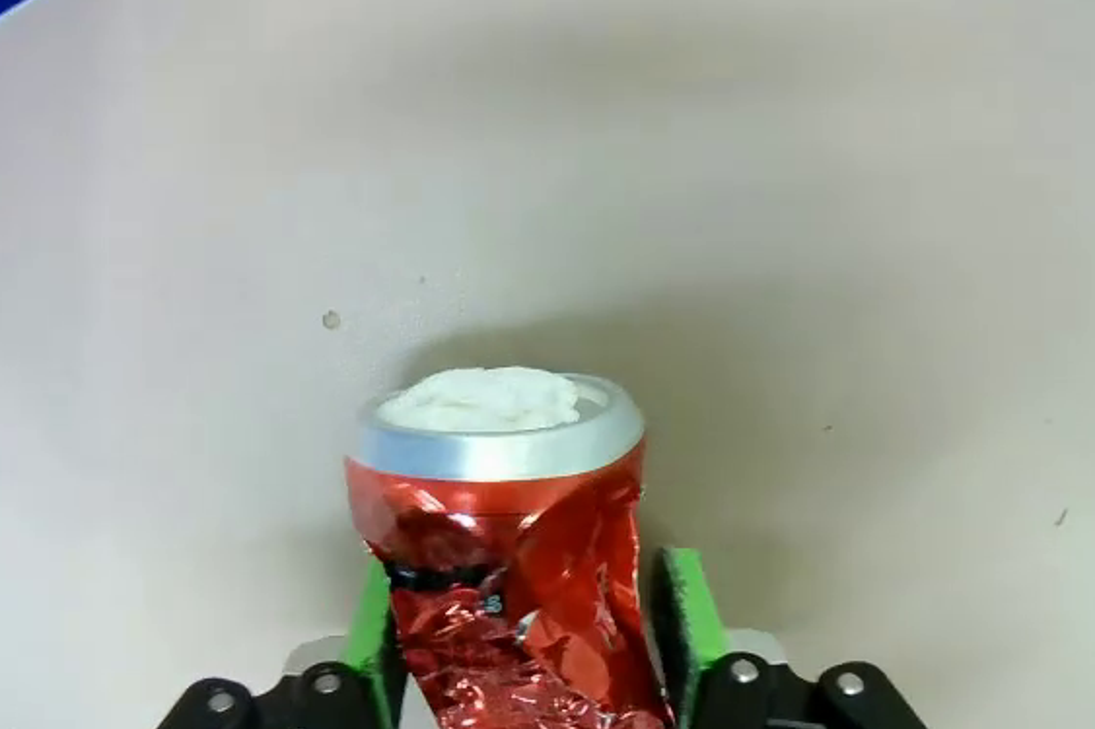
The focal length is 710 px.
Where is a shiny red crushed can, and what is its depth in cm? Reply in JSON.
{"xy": [504, 539], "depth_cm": 10.6}
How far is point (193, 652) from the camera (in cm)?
17.3
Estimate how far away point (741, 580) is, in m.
0.161
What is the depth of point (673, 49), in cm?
13.0
